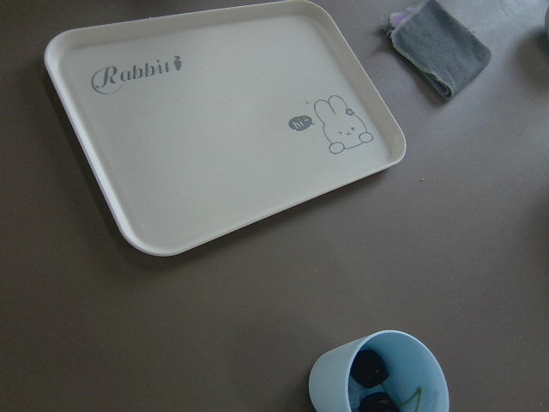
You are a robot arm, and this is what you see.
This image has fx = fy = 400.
> For this image, determine the depth of the point at (42,162).
0.314 m.
> Guess how far the point at (76,209) is from the lens.
0.311 m.
> How far does the point at (496,191) lie from the point of view of this shot?
0.469 m.
> Find the distance between the point at (107,308) and the camera.
0.294 m.
> Any idea how far the point at (130,257) is from the point at (107,308)?
0.041 m.
> Work out how far the point at (274,285) is from the camera's viewpoint.
0.341 m.
> what is distance of the point at (123,386) to the camera
0.280 m.
> Taking depth into account, what's the distance between the point at (274,285) and the point at (496,191)?
0.302 m.
